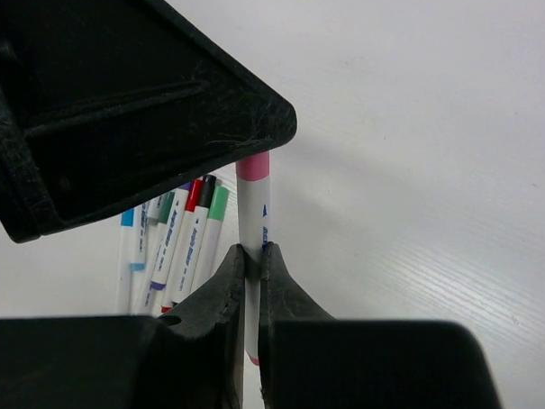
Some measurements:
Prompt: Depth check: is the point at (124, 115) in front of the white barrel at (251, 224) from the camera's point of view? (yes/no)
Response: yes

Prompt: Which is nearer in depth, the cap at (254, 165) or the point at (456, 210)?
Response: the cap at (254, 165)

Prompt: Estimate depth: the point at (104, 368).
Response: 1.2 in

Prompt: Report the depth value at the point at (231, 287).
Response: 3.8 in

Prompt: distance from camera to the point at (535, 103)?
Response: 11.4 in

